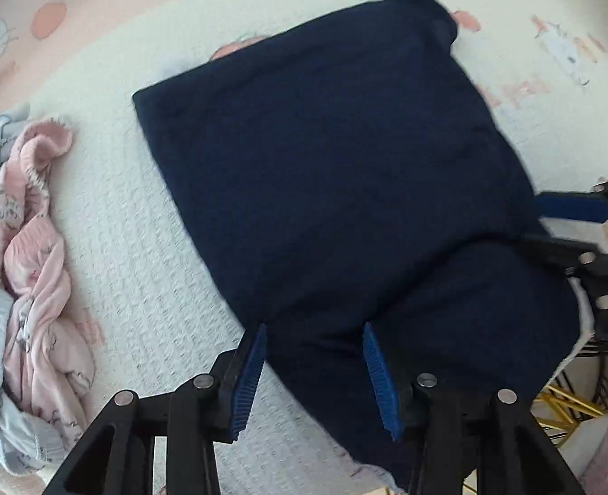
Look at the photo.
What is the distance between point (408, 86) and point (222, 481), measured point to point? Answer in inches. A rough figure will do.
12 inches

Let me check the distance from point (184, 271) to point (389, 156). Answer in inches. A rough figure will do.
I'd say 6 inches.

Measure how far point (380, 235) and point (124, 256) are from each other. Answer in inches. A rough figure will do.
About 6 inches.

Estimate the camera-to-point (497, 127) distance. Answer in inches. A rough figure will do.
Its depth is about 7 inches.

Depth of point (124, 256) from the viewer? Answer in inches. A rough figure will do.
That's 6 inches.

